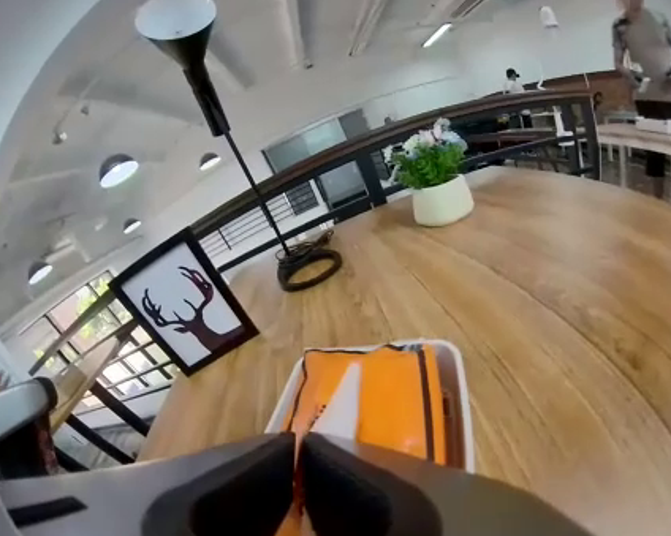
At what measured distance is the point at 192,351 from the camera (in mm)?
333

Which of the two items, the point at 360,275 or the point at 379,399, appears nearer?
the point at 379,399

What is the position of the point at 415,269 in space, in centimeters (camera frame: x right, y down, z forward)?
(12.4, 0.0, 37.4)

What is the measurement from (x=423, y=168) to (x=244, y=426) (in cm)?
51.5

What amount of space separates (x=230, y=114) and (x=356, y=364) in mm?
6019

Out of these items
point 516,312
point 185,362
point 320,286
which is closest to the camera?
point 516,312

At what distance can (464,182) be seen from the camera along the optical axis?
0.480 metres

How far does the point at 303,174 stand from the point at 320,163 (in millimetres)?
75

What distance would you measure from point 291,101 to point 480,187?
557.9 cm

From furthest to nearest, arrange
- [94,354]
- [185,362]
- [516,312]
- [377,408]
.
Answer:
[94,354]
[185,362]
[516,312]
[377,408]

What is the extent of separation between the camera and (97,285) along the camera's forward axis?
3845mm

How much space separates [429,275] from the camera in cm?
34.5

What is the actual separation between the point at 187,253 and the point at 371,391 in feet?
1.025

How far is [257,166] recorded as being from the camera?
5207 millimetres

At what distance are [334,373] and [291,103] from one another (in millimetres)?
6061

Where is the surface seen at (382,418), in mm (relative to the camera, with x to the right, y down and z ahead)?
(27, 76, 109)

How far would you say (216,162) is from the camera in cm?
473.2

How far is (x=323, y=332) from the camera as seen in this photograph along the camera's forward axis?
315 mm

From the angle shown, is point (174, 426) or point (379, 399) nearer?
point (379, 399)

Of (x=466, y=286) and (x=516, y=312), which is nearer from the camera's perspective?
(x=516, y=312)

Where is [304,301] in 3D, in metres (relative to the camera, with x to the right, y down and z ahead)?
(-0.054, 0.058, 0.418)

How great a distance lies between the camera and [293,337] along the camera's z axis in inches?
13.09

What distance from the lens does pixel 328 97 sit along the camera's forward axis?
16.391 ft
